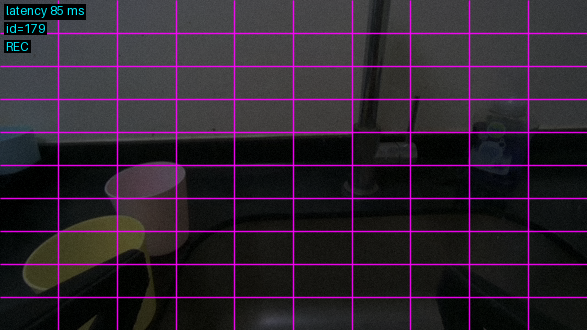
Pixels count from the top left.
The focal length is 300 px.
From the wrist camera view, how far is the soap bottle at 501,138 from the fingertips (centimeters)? 42.7 cm
